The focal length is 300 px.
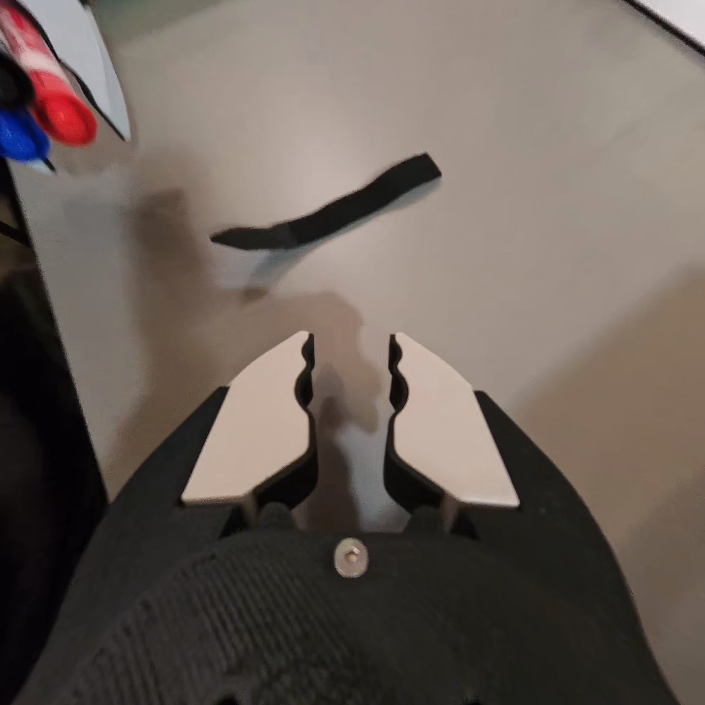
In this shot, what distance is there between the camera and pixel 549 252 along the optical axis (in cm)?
17.8

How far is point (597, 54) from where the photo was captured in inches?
8.31

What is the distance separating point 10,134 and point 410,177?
7.42 inches

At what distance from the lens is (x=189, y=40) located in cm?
25.9

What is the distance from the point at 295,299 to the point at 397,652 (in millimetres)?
169

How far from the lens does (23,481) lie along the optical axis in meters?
0.219

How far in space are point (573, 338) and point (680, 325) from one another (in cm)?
5.5

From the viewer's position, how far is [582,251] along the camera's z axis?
0.577 feet

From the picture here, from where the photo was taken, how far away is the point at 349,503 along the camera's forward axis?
0.154 meters

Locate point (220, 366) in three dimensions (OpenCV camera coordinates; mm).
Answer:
(-80, 9, 180)

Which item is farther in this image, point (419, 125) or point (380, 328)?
point (419, 125)

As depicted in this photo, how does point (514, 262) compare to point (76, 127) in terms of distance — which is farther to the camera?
point (514, 262)

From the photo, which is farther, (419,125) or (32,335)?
(32,335)

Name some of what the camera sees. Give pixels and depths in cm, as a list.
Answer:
- strap (324,213): 19.9 cm

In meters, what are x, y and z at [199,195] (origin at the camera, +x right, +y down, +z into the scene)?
(-0.111, -0.113, 0.215)

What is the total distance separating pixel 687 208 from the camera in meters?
0.176

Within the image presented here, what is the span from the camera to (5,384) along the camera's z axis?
0.800 ft

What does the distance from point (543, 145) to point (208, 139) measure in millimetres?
240
